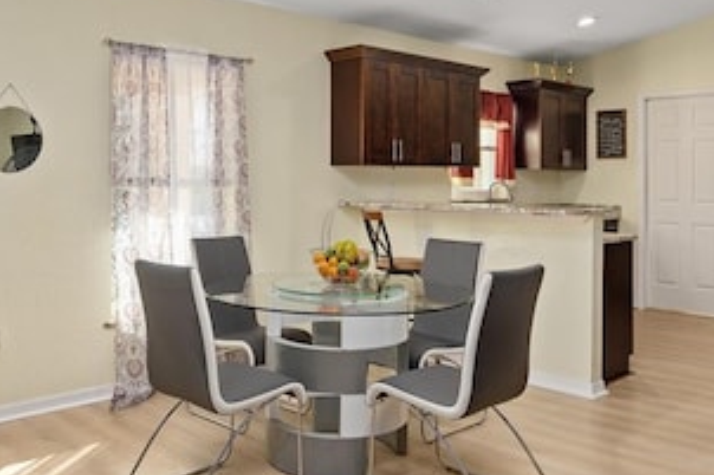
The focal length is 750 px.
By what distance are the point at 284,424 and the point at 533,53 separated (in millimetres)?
5245

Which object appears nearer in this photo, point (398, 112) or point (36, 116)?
point (36, 116)

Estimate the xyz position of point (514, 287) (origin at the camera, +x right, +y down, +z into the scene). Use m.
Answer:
(0.55, 0.17, 2.76)

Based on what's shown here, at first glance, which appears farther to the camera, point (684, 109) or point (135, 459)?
point (684, 109)

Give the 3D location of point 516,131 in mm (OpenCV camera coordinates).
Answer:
(1542, -1058, 7407)

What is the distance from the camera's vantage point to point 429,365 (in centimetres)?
358

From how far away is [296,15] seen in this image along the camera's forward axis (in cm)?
521

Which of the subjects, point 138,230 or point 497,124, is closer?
point 138,230

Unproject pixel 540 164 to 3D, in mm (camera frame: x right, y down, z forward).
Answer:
(1743, -725, 7337)

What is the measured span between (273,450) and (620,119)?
18.2ft

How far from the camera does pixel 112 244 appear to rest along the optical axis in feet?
13.9

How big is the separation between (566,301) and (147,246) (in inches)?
100

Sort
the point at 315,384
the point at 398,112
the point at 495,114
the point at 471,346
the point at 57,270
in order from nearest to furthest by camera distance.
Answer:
the point at 471,346, the point at 315,384, the point at 57,270, the point at 398,112, the point at 495,114

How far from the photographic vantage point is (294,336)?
369cm

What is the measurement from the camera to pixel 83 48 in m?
4.03

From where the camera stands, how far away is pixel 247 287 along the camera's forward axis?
371 centimetres

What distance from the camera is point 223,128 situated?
4.71 meters

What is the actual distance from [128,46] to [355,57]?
5.79 ft

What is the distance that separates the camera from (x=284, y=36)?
515 cm

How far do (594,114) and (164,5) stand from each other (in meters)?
4.96

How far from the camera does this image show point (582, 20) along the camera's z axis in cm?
643

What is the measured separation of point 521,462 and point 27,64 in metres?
3.15

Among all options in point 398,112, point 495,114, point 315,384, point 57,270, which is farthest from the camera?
point 495,114
